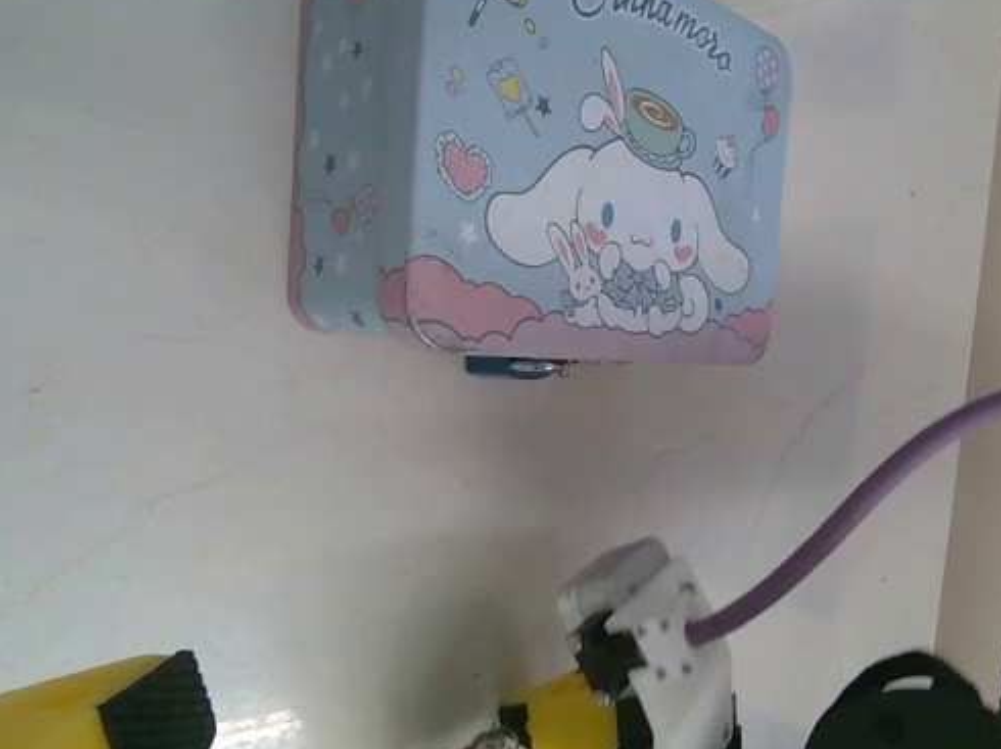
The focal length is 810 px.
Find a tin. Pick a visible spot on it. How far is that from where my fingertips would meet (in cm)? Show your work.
Where the fingertips would meet: pixel (600, 689), depth ≈ 9.3 cm
Tin: pixel (544, 152), depth ≈ 23.5 cm
Ahead = object depth - fingertip depth = 23.5 - 9.3 = 14.2 cm
Right of the fingertips ≈ -1.4 cm
Down from the fingertips ≈ -10.5 cm
Total distance = √(ahead² + right² + down²) = √(14.2² + (-1.4)² + (-10.5)²) = 17.7 cm
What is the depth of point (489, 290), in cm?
22.6
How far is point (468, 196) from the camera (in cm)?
21.8
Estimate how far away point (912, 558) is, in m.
0.645
